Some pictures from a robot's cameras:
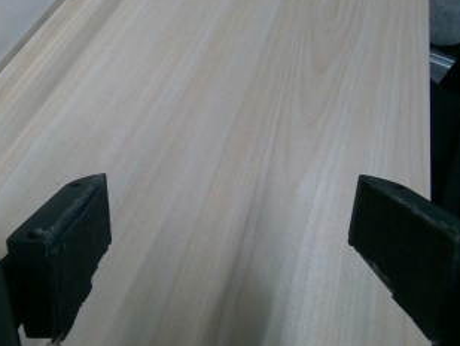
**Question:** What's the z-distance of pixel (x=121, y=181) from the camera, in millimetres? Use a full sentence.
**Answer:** The camera sees pixel (x=121, y=181) at a depth of 143 mm.

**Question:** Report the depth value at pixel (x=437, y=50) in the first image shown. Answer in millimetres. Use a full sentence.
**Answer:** The estimated depth of pixel (x=437, y=50) in the first image shown from the camera is 1402 mm.

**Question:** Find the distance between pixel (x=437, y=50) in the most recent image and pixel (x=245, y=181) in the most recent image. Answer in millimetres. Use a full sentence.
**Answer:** The segment joining pixel (x=437, y=50) in the most recent image and pixel (x=245, y=181) in the most recent image has a length of 1589 mm.

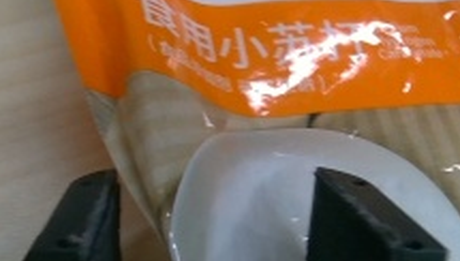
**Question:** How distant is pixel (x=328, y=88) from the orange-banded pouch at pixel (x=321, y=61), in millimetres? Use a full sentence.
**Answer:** The actual distance between the orange-banded pouch at pixel (x=321, y=61) and pixel (x=328, y=88) is close to 8 mm.

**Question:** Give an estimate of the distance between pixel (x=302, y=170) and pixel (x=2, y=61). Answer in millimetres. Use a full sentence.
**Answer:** The distance separating pixel (x=302, y=170) and pixel (x=2, y=61) is roughly 97 mm.

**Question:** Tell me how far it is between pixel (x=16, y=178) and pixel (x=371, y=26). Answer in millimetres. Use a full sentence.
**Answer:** Pixel (x=16, y=178) and pixel (x=371, y=26) are 112 mm apart.

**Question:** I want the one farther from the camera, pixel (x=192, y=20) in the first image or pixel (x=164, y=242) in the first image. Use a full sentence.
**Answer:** Of the pair pixel (x=192, y=20) in the first image and pixel (x=164, y=242) in the first image, the one farther out is pixel (x=192, y=20) in the first image.

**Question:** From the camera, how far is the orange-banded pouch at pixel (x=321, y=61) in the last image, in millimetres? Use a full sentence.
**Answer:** The image puts the orange-banded pouch at pixel (x=321, y=61) in the last image at a depth of 128 mm.

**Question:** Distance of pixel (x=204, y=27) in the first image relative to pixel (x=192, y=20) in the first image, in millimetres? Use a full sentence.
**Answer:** The vector from pixel (x=192, y=20) in the first image to pixel (x=204, y=27) in the first image has a length of 9 mm.

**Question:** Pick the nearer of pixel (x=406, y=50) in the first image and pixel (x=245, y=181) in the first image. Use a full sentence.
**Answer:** Measured from the camera, the closer of pixel (x=406, y=50) in the first image and pixel (x=245, y=181) in the first image is pixel (x=245, y=181) in the first image.

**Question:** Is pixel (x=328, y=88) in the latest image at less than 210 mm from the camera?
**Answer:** yes

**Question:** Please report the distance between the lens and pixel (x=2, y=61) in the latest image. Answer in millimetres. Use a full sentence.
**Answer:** Pixel (x=2, y=61) in the latest image appears at a camera distance of 138 mm.

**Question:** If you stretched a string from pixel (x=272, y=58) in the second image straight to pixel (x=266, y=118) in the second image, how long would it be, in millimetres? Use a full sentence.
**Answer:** The segment joining pixel (x=272, y=58) in the second image and pixel (x=266, y=118) in the second image has a length of 17 mm.

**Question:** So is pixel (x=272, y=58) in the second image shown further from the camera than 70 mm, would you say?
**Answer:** yes

